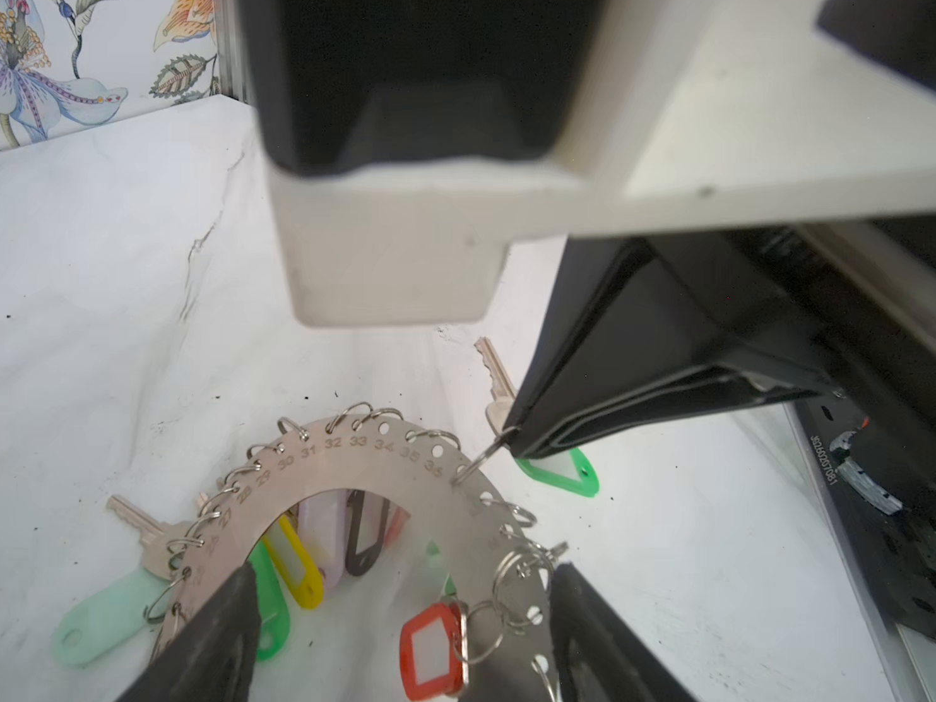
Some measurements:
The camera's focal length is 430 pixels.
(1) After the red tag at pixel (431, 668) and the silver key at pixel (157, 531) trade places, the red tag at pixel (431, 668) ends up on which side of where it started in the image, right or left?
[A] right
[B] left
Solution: [B]
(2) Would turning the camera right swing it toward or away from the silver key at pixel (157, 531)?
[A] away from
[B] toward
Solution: [A]
